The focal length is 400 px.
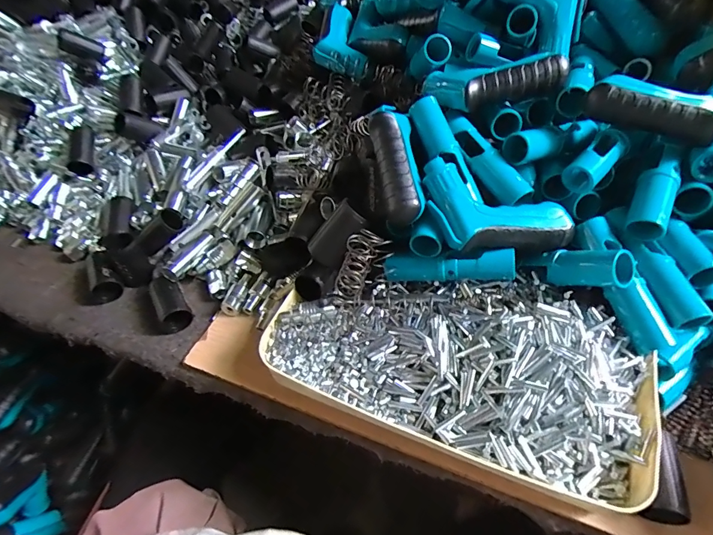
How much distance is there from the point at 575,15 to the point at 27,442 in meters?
0.969

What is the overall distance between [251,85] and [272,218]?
24.2 centimetres

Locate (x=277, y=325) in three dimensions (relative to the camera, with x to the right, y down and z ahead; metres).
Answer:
(-0.075, 0.055, 0.379)

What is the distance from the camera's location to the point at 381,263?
396 mm

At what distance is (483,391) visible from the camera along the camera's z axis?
311mm

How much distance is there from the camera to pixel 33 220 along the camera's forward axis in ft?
1.889

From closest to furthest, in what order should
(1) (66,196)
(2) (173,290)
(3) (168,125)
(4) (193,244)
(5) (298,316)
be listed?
1. (5) (298,316)
2. (2) (173,290)
3. (4) (193,244)
4. (1) (66,196)
5. (3) (168,125)

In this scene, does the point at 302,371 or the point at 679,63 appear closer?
the point at 302,371

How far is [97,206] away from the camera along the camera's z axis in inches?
22.32

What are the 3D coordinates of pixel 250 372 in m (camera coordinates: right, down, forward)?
(-0.105, 0.104, 0.397)

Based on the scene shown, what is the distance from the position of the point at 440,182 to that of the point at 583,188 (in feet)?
0.424

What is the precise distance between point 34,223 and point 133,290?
9.10 inches

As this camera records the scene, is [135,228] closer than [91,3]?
Yes

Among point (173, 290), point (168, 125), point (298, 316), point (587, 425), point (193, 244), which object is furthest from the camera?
point (168, 125)

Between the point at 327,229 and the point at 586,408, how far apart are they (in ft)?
0.851

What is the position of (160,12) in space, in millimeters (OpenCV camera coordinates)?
(-350, -457, 715)

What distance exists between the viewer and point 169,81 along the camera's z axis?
640 mm

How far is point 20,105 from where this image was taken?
2.021 ft

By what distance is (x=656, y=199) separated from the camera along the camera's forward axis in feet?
1.124

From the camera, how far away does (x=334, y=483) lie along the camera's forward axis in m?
0.824

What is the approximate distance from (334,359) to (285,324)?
0.189ft

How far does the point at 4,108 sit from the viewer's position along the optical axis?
0.585m

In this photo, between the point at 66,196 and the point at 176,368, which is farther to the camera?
the point at 66,196
